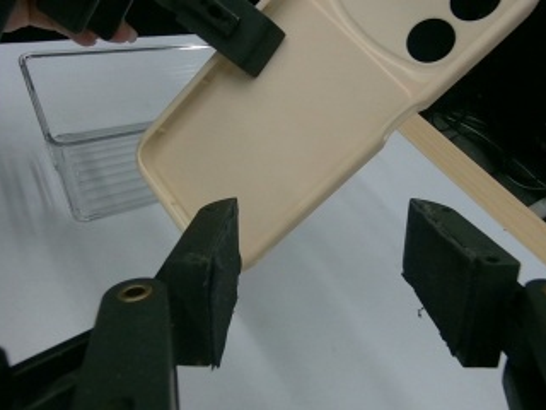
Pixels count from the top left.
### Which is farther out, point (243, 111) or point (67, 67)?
point (67, 67)

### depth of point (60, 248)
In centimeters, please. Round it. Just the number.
25

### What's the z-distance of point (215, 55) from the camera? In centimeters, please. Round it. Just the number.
17

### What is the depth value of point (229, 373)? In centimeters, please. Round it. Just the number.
22

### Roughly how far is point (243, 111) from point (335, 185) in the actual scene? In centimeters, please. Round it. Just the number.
5

